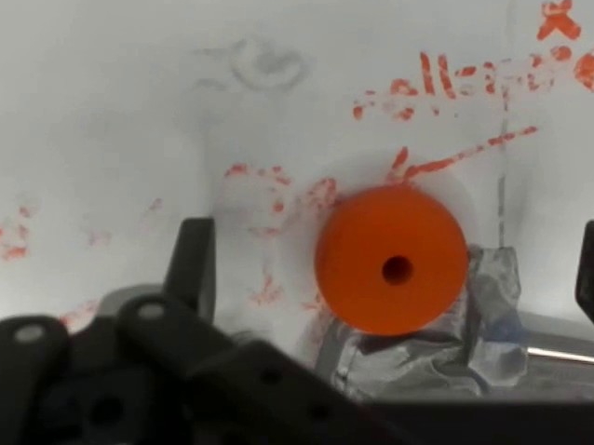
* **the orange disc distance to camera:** 0.165 metres
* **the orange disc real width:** 0.037 metres
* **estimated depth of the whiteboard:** 0.155 metres
